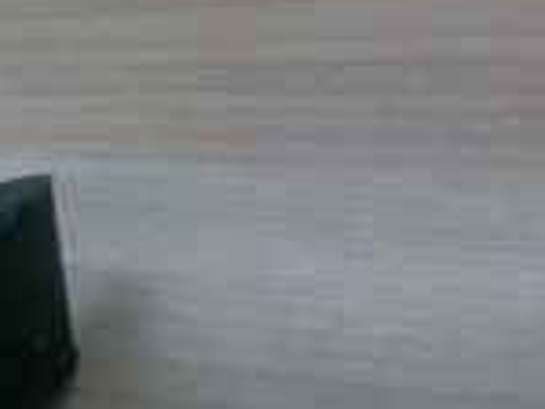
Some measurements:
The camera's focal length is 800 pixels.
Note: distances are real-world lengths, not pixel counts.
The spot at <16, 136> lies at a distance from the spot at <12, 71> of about 1 cm.
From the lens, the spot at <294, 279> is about 10 cm away.
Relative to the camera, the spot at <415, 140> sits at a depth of 11 cm.
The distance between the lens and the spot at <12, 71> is 12 cm.
